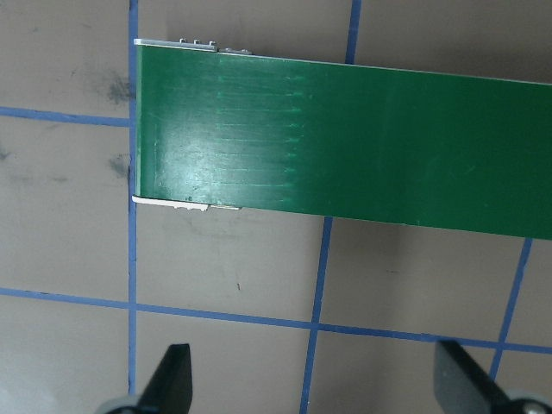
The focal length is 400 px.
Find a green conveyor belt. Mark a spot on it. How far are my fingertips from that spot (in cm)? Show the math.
Where the fingertips would meet: at (309, 351), depth ≈ 16.0 cm
Green conveyor belt: at (390, 146), depth ≈ 39.1 cm
Forward = object depth - fingertip depth = 39.1 - 16.0 = 23.1 cm
Right of the fingertips ≈ 9.6 cm
Down from the fingertips ≈ -11.7 cm
Total distance = √(forward² + right² + down²) = √(23.1² + 9.6² + (-11.7)²) = 27.6 cm
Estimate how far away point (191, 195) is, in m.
0.41
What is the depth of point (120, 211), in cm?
49.6
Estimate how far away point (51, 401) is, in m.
0.57
